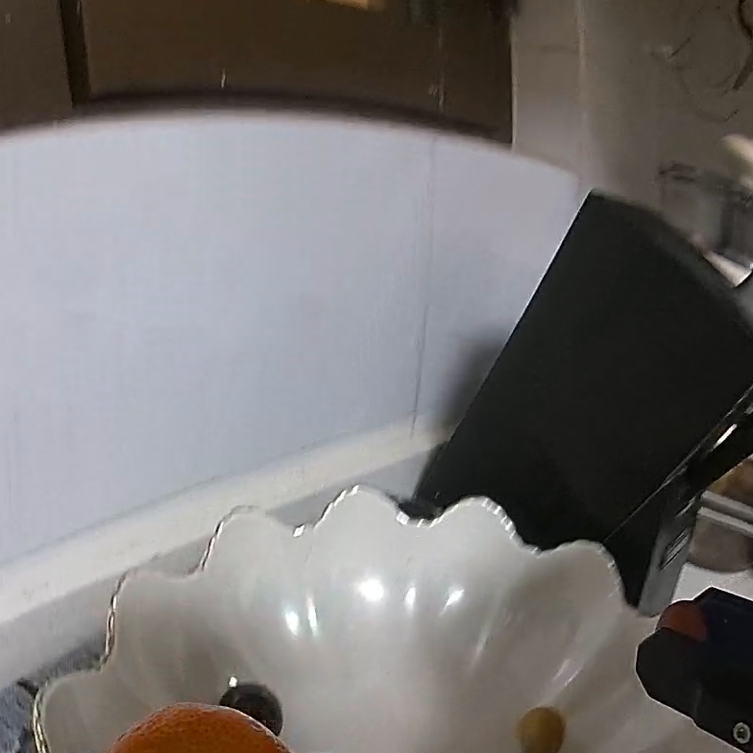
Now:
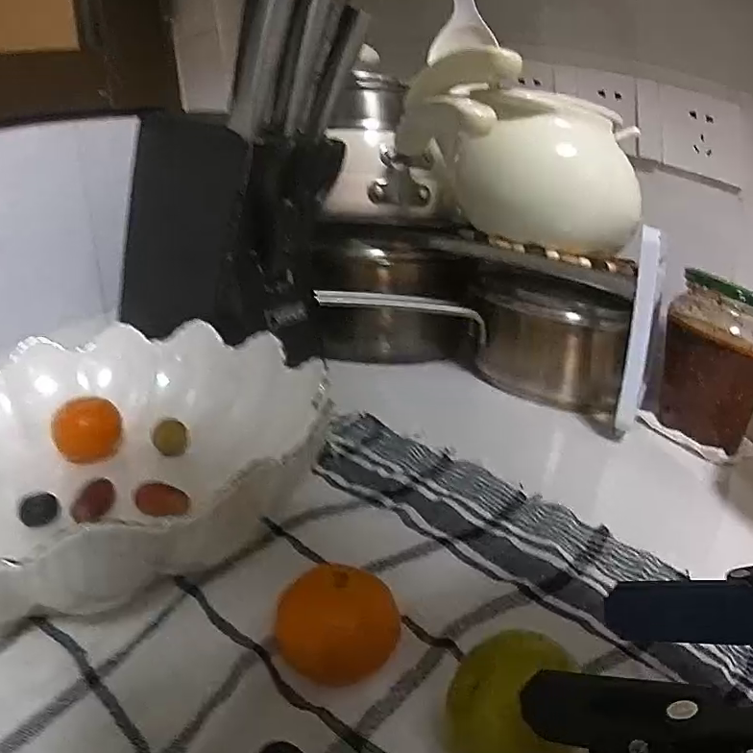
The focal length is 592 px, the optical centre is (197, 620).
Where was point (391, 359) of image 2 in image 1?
[709, 564]
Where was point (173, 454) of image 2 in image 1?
out of view
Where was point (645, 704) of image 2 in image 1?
on the gripper
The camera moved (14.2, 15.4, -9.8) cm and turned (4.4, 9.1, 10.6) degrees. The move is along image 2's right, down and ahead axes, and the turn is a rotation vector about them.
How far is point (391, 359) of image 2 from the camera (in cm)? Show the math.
In image 1: (709, 564)
Lens distortion: too large to triangulate
Depth ≈ 47.5 cm
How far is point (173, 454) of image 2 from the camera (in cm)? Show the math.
In image 1: out of view, so can't triangulate
Depth ≈ 34.8 cm
